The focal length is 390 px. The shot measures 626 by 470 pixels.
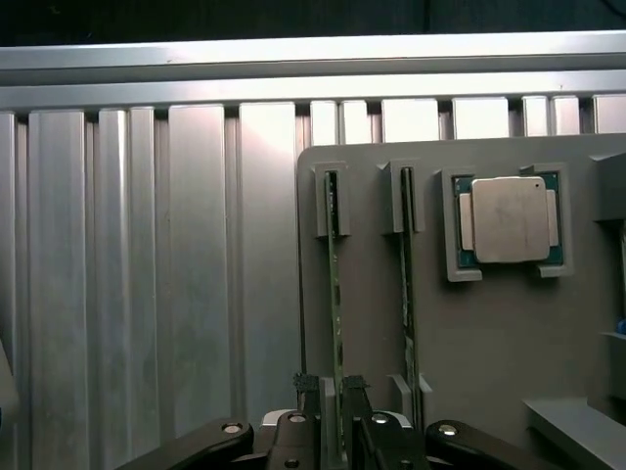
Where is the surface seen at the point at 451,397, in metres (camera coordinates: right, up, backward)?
(0.074, -0.083, -0.203)

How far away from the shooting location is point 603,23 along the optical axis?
3.582 feet

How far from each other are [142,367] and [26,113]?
0.519 feet

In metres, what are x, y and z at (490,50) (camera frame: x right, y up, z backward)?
(0.101, 0.107, -0.216)

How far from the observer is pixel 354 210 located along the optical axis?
0.678 ft

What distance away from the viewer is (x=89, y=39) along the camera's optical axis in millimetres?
1055

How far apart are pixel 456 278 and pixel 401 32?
1.072 metres

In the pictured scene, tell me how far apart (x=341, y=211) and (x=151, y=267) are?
0.365ft

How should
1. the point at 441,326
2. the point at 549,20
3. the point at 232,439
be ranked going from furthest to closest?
the point at 549,20 → the point at 441,326 → the point at 232,439

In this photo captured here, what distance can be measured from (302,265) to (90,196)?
0.126 meters

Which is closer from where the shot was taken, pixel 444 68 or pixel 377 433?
pixel 377 433

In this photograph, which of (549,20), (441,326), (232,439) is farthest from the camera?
(549,20)

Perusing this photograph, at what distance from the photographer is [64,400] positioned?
0.211m

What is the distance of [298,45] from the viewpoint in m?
0.216

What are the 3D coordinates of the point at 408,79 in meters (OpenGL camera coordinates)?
(0.054, 0.090, -0.216)

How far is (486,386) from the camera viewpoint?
0.666 feet

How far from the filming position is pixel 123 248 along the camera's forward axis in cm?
21.4

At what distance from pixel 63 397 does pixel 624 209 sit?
312 millimetres

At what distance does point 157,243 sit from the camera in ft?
0.702

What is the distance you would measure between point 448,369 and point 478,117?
0.140 m

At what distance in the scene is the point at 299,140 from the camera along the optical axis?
21.8 centimetres

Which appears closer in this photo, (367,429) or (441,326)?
(367,429)
